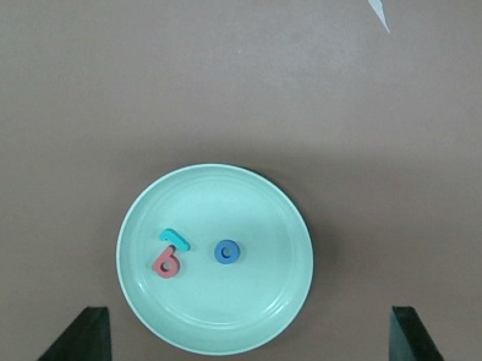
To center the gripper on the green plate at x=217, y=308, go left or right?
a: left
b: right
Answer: a: left
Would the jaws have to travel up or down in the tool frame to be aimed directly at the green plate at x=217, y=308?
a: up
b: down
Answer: b: down
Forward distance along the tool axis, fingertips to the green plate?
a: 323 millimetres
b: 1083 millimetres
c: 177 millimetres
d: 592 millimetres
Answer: a: 323 millimetres
